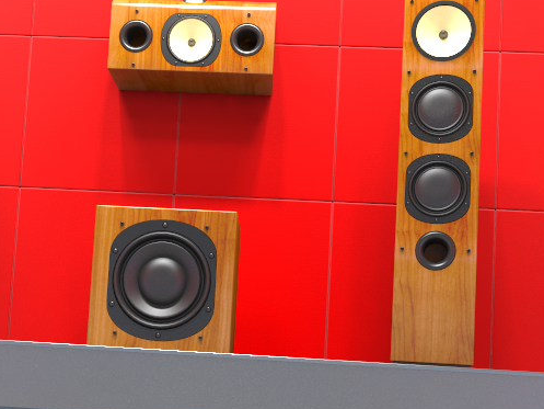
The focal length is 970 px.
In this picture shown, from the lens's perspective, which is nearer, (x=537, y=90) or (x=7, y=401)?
(x=7, y=401)

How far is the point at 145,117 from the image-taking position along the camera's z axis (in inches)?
122

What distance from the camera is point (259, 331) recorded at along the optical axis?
301 centimetres

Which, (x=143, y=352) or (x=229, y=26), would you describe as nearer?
(x=143, y=352)

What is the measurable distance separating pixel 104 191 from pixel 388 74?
0.97 meters

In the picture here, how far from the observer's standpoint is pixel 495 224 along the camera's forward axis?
121 inches

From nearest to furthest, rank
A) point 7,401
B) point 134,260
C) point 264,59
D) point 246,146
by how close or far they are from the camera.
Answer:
point 7,401, point 134,260, point 264,59, point 246,146

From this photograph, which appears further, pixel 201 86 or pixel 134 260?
pixel 201 86

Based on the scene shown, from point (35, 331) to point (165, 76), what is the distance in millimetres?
894

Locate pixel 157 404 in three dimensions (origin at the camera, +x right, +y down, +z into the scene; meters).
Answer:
(-0.26, 0.46, 2.19)

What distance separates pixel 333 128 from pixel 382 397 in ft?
3.71

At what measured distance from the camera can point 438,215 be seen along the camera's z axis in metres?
2.53

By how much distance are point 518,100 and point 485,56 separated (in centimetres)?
17

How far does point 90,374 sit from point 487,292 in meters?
1.36

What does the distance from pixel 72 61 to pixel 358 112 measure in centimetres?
93

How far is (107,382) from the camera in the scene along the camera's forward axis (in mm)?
2201

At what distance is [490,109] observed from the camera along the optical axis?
3.12 m

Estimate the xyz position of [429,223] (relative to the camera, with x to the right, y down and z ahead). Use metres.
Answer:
(0.44, 0.05, 2.76)

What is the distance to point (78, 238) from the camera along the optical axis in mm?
3048

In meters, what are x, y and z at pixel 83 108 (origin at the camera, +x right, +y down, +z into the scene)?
(-0.61, -0.31, 3.12)

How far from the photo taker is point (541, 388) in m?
2.21

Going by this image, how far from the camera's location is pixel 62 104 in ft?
10.2

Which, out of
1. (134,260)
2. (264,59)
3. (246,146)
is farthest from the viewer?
(246,146)
